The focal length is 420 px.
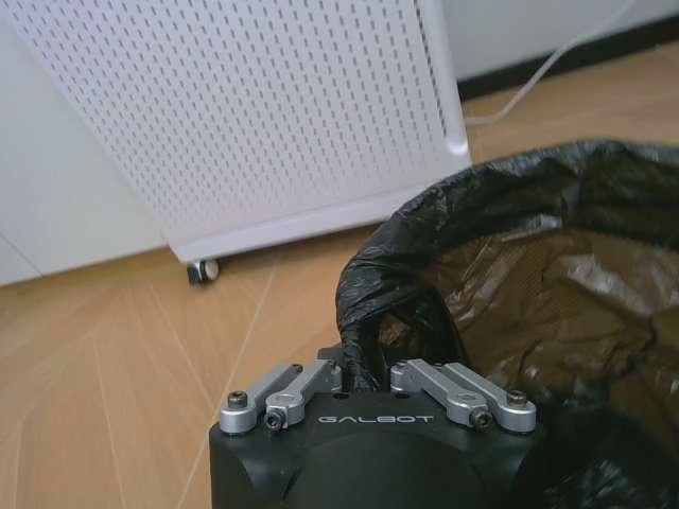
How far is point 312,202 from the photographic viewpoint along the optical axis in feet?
2.200

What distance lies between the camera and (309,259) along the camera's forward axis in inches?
30.26

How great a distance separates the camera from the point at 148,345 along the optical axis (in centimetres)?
74.3

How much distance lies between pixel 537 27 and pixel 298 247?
737mm

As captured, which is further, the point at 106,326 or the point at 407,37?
the point at 106,326

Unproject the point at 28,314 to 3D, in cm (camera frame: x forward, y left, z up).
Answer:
(100.9, 76.6, -13.0)

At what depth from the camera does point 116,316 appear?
33.75 inches

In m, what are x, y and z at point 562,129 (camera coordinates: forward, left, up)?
(0.800, -0.429, 0.255)

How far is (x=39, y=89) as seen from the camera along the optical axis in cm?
65.0

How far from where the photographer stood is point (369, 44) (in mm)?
510

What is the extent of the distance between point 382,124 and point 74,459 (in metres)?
0.648

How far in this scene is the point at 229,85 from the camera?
1.859 ft

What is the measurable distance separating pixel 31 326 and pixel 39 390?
0.905ft

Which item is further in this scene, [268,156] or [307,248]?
[307,248]

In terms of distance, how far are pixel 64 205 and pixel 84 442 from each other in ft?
1.504

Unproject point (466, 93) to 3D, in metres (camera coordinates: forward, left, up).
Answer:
(1.044, -0.315, 0.422)

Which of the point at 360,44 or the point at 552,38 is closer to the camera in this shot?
the point at 360,44

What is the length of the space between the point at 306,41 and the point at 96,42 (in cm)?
28.7

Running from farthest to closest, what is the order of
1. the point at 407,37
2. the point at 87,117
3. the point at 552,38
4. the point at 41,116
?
the point at 552,38
the point at 41,116
the point at 87,117
the point at 407,37

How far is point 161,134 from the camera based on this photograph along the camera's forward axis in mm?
628

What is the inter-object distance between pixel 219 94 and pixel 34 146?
0.406 metres

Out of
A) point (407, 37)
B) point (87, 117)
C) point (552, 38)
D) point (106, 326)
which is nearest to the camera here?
point (407, 37)

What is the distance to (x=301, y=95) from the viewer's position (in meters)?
0.563
